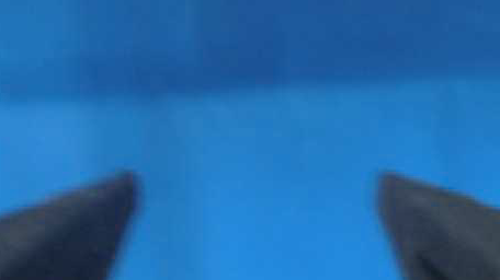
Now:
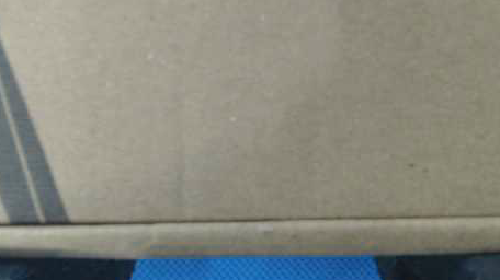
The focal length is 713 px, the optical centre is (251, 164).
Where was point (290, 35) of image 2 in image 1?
out of view
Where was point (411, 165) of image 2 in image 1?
out of view
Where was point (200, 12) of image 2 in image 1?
out of view
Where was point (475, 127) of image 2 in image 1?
out of view
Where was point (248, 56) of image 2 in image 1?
out of view
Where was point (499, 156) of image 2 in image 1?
out of view
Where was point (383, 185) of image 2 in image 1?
out of view
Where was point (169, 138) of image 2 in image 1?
out of view
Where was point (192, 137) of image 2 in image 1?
out of view
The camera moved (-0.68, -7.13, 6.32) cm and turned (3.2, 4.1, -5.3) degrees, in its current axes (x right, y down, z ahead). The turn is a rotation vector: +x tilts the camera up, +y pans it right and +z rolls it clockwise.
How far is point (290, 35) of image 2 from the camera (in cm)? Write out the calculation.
Same point in image 1: out of view, so can't triangulate
Depth by eye: about 8.0 cm
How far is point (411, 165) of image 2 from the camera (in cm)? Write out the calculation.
Same point in image 1: out of view, so can't triangulate
Depth by eye: about 9.0 cm
